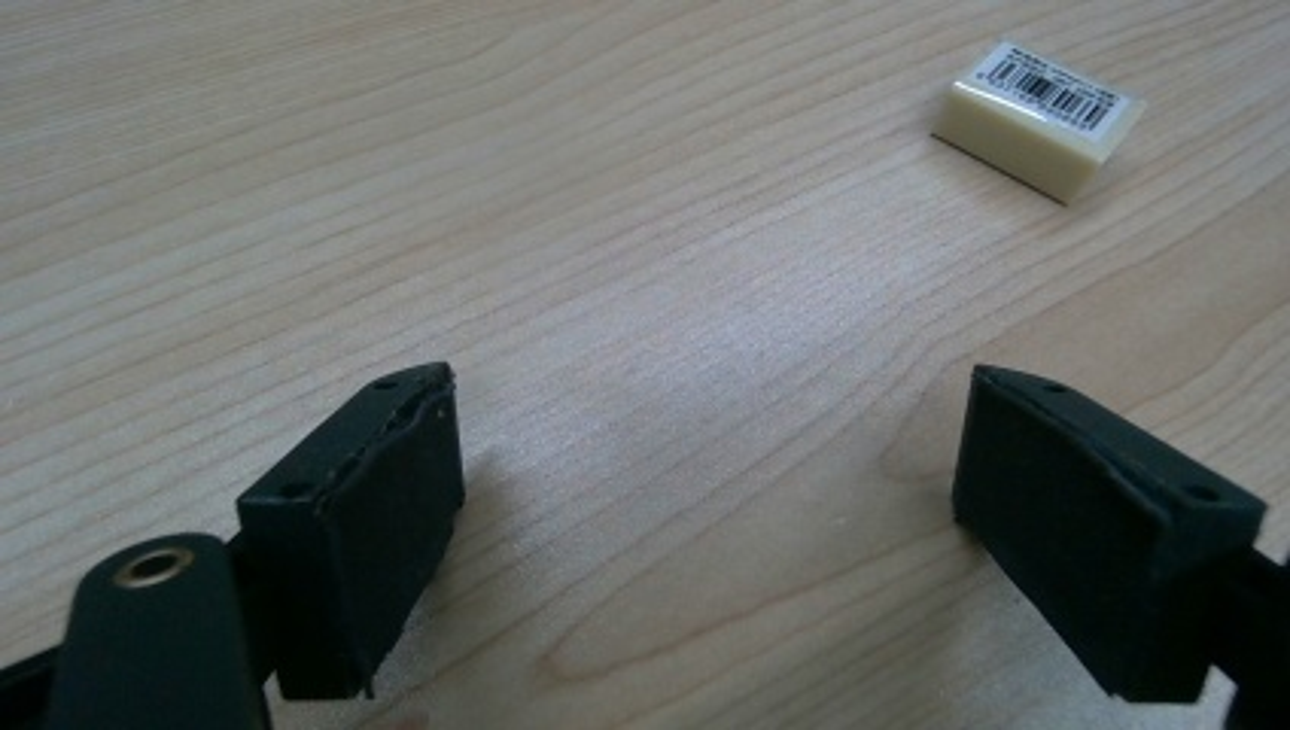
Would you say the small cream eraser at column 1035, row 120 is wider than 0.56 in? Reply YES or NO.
YES
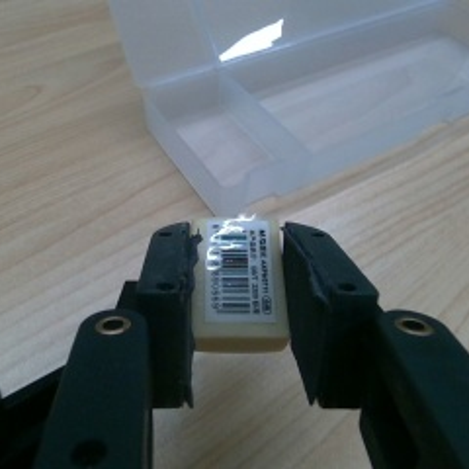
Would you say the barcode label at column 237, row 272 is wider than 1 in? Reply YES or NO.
NO
